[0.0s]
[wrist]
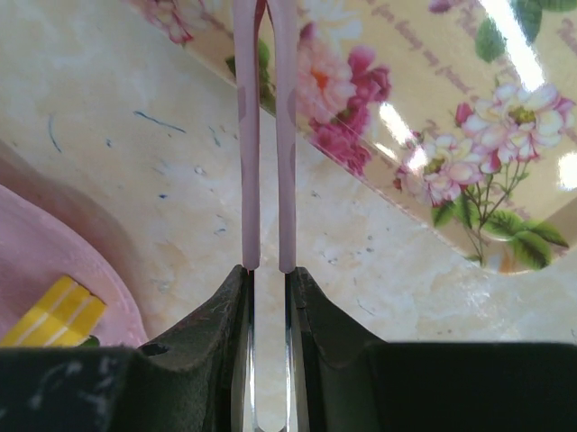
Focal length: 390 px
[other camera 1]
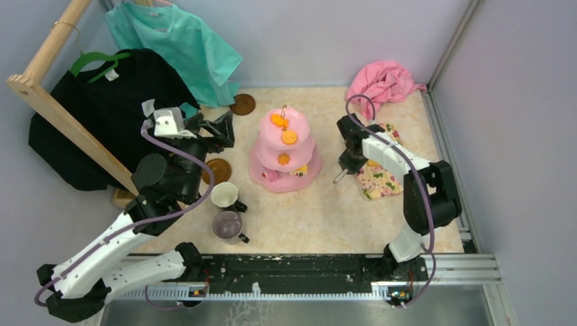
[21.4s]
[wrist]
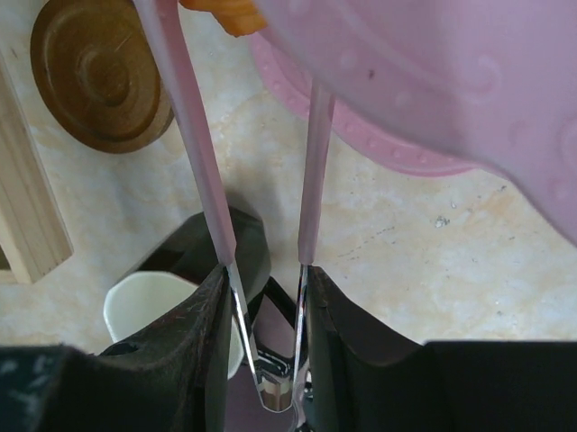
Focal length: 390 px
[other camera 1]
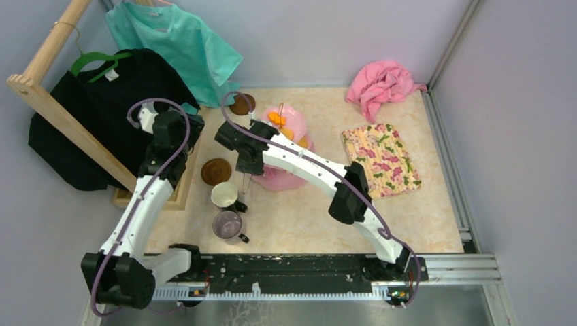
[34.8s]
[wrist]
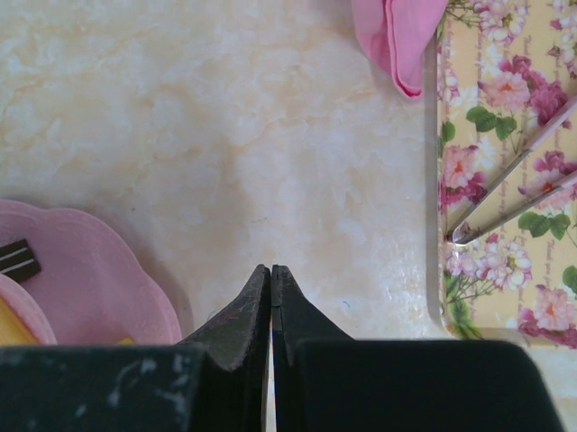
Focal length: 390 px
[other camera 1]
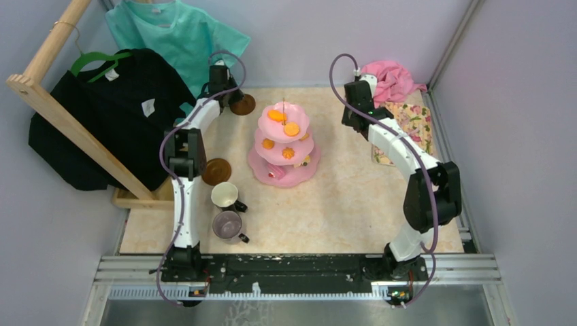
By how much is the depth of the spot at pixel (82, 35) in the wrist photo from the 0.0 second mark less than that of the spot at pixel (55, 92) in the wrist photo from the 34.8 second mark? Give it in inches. 6 inches
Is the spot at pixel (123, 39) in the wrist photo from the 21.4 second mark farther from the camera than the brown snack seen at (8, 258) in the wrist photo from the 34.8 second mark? nope
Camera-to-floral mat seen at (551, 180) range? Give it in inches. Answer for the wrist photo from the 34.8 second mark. 11 inches
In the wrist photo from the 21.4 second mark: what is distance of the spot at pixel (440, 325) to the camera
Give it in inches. 12 inches
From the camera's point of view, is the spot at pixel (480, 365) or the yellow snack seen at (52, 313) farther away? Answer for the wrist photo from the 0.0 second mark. the yellow snack seen at (52, 313)
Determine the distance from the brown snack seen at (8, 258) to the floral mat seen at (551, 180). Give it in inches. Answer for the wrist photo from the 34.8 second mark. 17 inches
